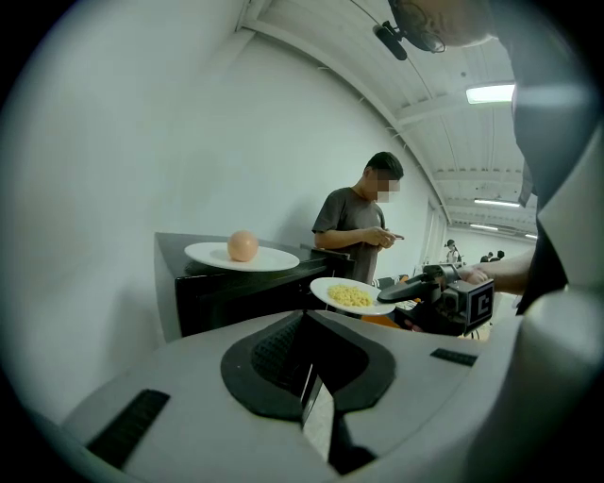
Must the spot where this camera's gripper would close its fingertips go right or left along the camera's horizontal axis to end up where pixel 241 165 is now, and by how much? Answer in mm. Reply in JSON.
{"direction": "left", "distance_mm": 377}

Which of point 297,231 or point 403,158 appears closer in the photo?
point 297,231

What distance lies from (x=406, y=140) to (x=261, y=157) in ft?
7.375

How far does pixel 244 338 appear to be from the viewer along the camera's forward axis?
68 millimetres

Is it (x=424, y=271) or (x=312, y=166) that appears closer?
(x=424, y=271)

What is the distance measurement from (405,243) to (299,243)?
1.971 meters

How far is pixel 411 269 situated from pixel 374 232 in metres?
2.572

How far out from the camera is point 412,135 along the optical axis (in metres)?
1.539

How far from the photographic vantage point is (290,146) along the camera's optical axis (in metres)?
0.870

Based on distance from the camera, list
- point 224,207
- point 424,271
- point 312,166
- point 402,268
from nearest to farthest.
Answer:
point 424,271 < point 224,207 < point 312,166 < point 402,268

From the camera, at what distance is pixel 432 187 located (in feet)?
8.249

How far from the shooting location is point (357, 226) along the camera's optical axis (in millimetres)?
782

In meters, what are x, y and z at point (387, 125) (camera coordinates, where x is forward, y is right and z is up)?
(1.419, 1.103, 1.526)

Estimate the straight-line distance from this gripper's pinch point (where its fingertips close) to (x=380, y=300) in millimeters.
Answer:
165

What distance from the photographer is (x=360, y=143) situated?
1.199 metres

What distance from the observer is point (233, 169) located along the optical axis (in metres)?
0.725

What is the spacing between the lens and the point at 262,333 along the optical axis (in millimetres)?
74

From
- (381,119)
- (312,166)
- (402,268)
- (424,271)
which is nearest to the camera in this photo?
(424,271)

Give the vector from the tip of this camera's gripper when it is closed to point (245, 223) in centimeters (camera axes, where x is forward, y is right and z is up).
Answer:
(71.0, -35.8, 16.1)

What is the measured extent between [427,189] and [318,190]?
9.375 feet

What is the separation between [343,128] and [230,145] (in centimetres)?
99.4

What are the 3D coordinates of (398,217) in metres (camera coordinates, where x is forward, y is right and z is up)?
(1.789, 1.341, 0.333)

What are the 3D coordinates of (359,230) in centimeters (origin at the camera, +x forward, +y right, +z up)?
(71.7, 28.9, 5.4)

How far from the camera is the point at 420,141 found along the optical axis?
1.619 m

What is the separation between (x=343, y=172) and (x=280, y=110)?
698 mm

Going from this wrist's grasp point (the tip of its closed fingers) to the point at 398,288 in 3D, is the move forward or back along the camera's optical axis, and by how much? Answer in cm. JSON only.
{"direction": "forward", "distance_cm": 9.9}

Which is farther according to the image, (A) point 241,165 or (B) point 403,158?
(B) point 403,158
